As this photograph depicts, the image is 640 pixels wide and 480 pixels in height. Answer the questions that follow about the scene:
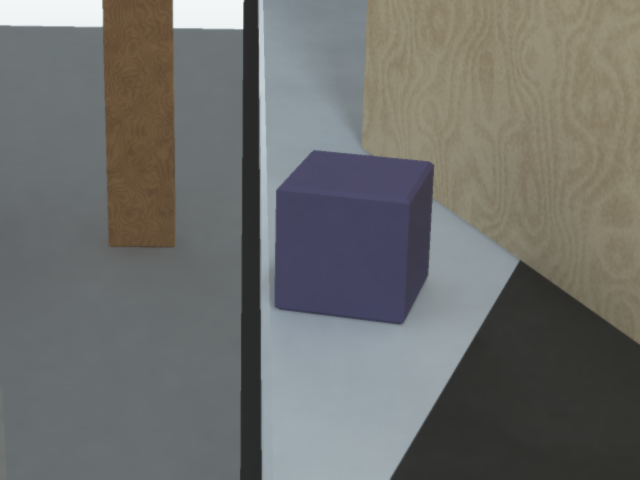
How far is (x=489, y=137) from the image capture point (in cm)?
44.6

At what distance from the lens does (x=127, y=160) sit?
113.45 inches

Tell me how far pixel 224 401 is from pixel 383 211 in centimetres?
195.9

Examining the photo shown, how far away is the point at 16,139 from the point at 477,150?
3.292 metres

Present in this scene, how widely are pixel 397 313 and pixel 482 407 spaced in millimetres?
51

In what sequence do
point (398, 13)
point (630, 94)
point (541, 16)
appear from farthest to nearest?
1. point (398, 13)
2. point (541, 16)
3. point (630, 94)

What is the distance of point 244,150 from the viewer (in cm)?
100.1

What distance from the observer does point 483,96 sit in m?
0.447

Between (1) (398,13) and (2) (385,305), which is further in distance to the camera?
(1) (398,13)

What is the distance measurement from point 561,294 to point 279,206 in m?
0.086

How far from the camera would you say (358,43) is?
709 millimetres

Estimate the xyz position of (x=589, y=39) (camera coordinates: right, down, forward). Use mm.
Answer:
(71, -53, 387)

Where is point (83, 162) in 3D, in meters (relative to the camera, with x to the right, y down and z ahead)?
(-0.562, -0.184, 3.474)

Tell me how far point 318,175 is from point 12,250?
259.6cm

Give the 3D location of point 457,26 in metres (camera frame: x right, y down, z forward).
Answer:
(0.043, -0.067, 0.458)

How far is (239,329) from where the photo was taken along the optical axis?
2.578 metres

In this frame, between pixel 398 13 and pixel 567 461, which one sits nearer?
pixel 567 461

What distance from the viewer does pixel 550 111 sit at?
410 mm

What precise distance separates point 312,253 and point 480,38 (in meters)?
0.100

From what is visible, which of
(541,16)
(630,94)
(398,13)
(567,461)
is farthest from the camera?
(398,13)

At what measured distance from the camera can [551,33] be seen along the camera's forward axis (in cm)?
40.5

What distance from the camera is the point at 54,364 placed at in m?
2.425
